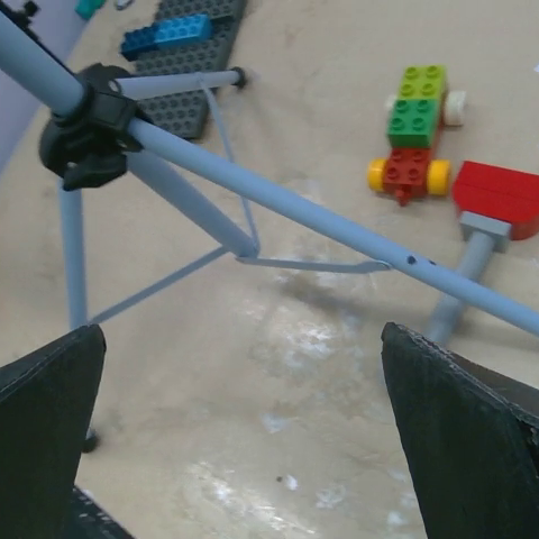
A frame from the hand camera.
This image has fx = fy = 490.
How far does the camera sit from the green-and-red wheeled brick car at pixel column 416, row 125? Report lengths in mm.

around 366 millimeters

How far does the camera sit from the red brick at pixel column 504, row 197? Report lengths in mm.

around 333 millimeters

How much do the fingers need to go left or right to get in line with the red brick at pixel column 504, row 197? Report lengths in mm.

right 182 millimeters

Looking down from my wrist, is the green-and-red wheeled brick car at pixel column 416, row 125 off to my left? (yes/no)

no

